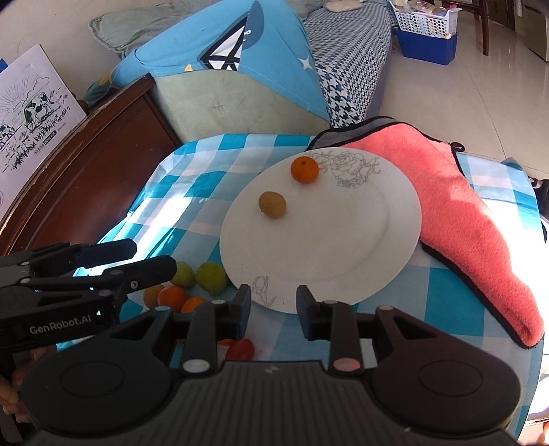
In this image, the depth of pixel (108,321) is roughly 101 millimeters.
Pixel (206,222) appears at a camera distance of 319 millimeters.
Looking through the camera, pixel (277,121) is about 378 millimeters away.
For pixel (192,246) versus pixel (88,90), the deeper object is pixel (88,90).
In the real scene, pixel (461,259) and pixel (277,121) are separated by 325 millimeters, point to point.
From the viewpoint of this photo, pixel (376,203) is 235 millimeters away.
